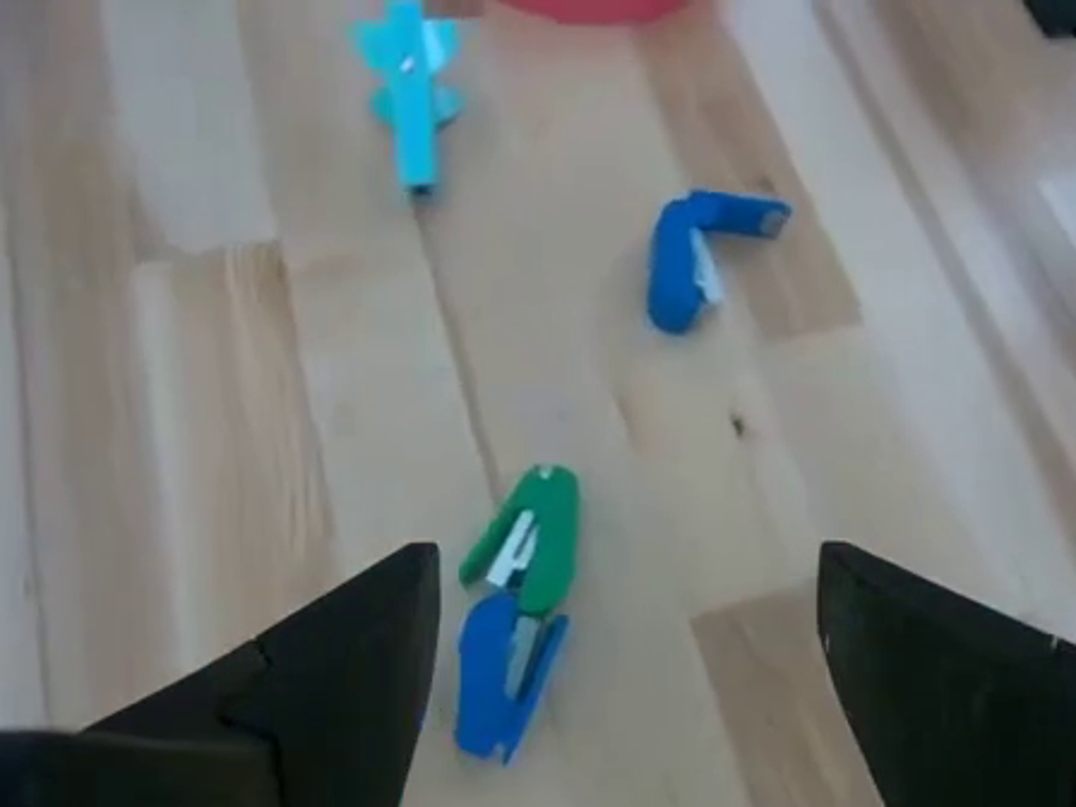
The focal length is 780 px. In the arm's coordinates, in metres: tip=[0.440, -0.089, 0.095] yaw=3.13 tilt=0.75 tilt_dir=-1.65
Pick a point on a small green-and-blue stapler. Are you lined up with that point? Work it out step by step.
Small green-and-blue stapler: at (517, 608)
Spot straight below the gripper: (577, 666)
Error right in the picture ≈ -0.016 m
Error up in the picture ≈ 0.012 m
Picture right, in the arm's axes = (cos(yaw), sin(yaw)) = (cos(3.13), sin(3.13)) = (-1.000, 0.012)
Picture up, in the arm's axes = (-sin(yaw), cos(yaw)) = (-0.012, -1.000)
Move = error right × picture right + error up × picture up = -0.016 × (-1.000, 0.012) + 0.012 × (-0.012, -1.000) = (0.016, -0.012) m
Goal = tip + move = (0.440, -0.089) + (0.016, -0.012) = (0.456, -0.101) m
Length of the move = √(0.016² + (-0.012)²) = 0.02000 m
Lined up (within 0.02 m)? 0.02000 ≥ 0.02, so no
